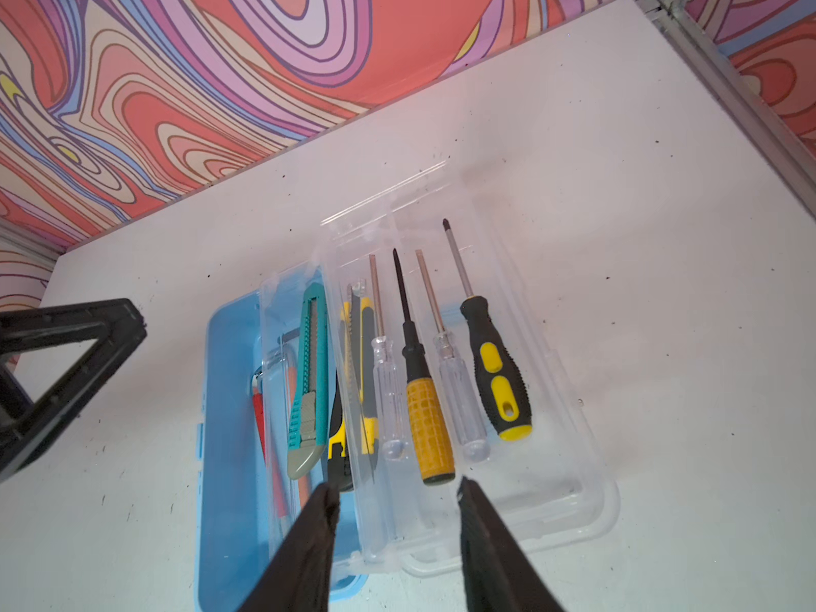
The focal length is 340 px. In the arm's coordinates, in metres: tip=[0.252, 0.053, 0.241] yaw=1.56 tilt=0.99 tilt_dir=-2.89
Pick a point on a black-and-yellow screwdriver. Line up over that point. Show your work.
Black-and-yellow screwdriver: at (499, 381)
Spot straight below the gripper: (486, 494)
Gap right in the picture ≈ 0.029 m
Gap up in the picture ≈ 0.053 m
Picture right, in the arm's axes = (cos(yaw), sin(yaw)) = (cos(1.56), sin(1.56)) = (0.011, 1.000)
Picture up, in the arm's axes = (-sin(yaw), cos(yaw)) = (-1.000, 0.011)
Move = gap right * picture right + gap up * picture up = 0.029 * (0.011, 1.000) + 0.053 * (-1.000, 0.011) = (-0.053, 0.030) m
Goal = tip + move = (0.252, 0.053) + (-0.053, 0.030) = (0.199, 0.083) m
Distance to move = sqrt((-0.053)^2 + 0.030^2) = 0.061 m
Already lined up (within 0.02 m)? 0.061 >= 0.02, so no
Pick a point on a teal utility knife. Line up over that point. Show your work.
Teal utility knife: at (309, 411)
Spot straight below the gripper: (486, 494)
Gap right in the picture ≈ -0.122 m
Gap up in the picture ≈ 0.057 m
Picture right, in the arm's axes = (cos(yaw), sin(yaw)) = (cos(1.56), sin(1.56)) = (0.011, 1.000)
Picture up, in the arm's axes = (-sin(yaw), cos(yaw)) = (-1.000, 0.011)
Move = gap right * picture right + gap up * picture up = -0.122 * (0.011, 1.000) + 0.057 * (-1.000, 0.011) = (-0.058, -0.121) m
Goal = tip + move = (0.252, 0.053) + (-0.058, -0.121) = (0.194, -0.068) m
Distance to move = sqrt((-0.058)^2 + (-0.121)^2) = 0.134 m
Already lined up (within 0.02 m)? 0.134 >= 0.02, so no
